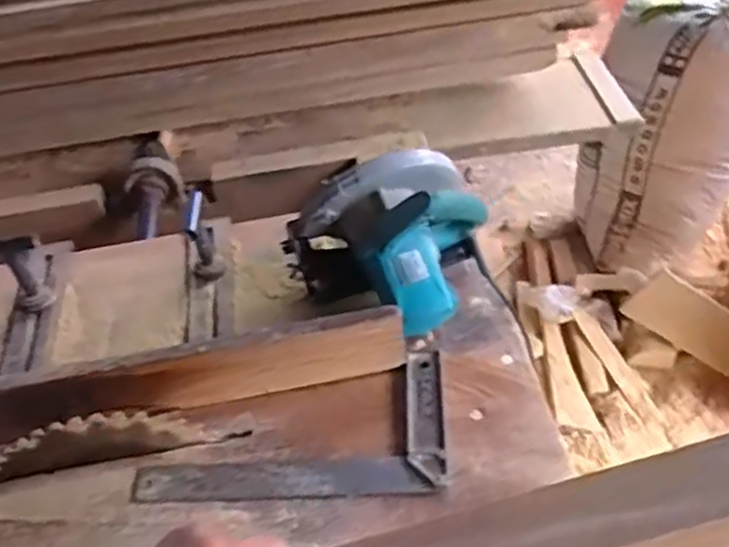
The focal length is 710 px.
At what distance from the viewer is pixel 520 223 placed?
218.7 centimetres

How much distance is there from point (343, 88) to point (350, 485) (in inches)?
34.47

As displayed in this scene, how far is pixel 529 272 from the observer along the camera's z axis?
2.04 meters

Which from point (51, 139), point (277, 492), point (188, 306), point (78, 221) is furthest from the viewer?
point (51, 139)

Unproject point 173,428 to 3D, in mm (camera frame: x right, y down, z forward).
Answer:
(-217, 175, 815)

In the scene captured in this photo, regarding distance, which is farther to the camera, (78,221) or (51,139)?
(51,139)

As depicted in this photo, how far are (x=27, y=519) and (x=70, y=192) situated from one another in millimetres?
675

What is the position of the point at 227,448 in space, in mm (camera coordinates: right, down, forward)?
(-157, 202, 827)

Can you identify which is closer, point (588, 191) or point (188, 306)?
point (188, 306)

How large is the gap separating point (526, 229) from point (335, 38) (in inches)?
39.49

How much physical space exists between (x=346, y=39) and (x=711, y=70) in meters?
0.91

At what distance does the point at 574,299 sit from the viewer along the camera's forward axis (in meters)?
1.82

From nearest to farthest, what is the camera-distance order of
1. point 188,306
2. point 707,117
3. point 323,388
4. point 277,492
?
point 277,492
point 323,388
point 188,306
point 707,117

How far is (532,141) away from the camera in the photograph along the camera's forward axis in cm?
138.0

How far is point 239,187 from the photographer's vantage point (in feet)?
4.35

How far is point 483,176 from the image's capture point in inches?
91.75

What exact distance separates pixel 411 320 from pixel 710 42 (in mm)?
1199

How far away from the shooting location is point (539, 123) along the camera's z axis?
5.077 feet

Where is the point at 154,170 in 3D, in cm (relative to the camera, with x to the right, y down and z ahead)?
(-37.1, -18.2, 127.1)

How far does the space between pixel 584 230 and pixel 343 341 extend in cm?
138.4

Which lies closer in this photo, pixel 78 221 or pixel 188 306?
pixel 188 306

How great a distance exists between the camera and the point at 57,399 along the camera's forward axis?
2.698ft

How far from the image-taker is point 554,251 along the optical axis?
2.05 m
